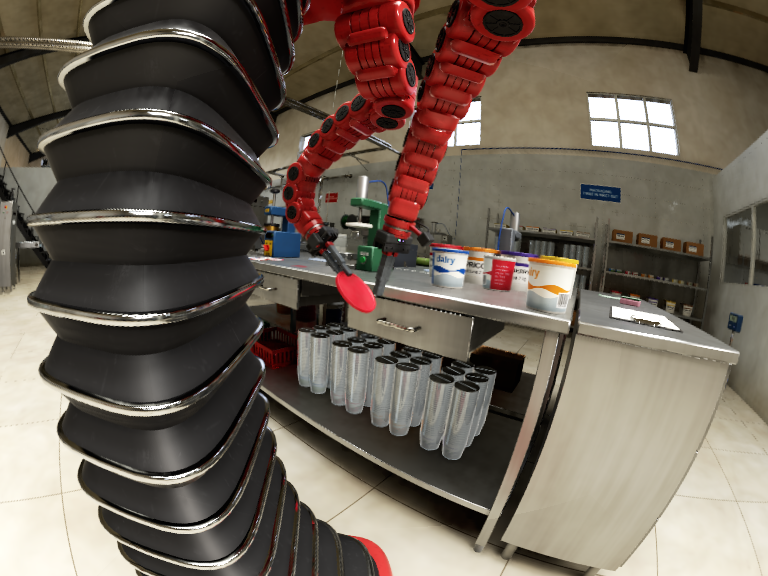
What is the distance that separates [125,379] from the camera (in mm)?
169

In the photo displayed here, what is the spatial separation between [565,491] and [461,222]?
5085 mm

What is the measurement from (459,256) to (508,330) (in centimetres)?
356.7

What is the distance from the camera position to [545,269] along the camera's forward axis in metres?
0.65

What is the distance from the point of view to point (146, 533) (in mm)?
187

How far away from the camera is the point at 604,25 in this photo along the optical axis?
9.363 feet

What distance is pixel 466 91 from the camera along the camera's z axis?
418 millimetres

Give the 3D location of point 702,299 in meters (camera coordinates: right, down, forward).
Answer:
(4.805, 0.173, 2.803)

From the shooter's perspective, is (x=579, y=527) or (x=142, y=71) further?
(x=579, y=527)

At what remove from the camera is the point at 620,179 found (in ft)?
11.61

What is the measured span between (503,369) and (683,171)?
4.69m

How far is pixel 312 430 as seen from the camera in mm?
1464

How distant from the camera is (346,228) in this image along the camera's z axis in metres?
6.76

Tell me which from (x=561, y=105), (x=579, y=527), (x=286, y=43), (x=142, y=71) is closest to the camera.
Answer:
(x=142, y=71)

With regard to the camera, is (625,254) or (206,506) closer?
(206,506)

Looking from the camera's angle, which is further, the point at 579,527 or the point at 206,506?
the point at 579,527

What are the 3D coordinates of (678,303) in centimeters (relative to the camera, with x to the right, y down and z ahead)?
(444.1, 23.4, 308.0)

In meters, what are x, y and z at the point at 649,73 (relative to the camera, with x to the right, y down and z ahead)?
(4.487, -3.625, 2.813)

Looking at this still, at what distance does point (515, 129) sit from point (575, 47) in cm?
220.3

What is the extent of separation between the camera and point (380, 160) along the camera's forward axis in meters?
6.29

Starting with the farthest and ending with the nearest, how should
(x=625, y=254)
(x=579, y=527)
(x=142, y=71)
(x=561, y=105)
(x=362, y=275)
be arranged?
(x=561, y=105) > (x=625, y=254) > (x=362, y=275) > (x=579, y=527) > (x=142, y=71)

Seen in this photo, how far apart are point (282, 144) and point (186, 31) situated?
9.91 m

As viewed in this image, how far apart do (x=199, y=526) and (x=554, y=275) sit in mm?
770
